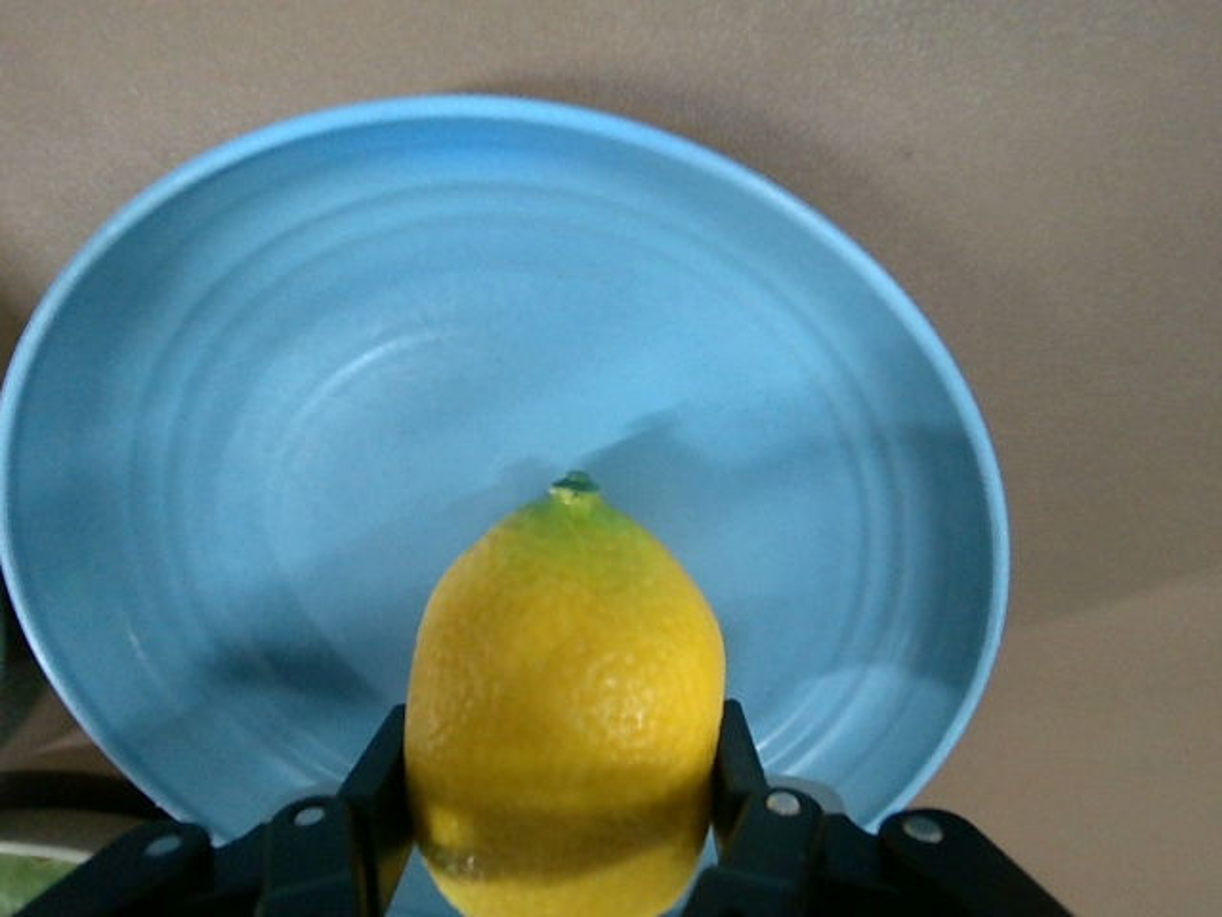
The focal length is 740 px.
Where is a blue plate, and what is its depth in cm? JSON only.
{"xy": [379, 316], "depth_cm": 14.6}
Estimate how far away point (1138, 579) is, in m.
0.171
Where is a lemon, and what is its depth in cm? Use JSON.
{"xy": [566, 686], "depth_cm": 11.8}
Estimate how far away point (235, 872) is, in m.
0.106
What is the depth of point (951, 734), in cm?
15.5
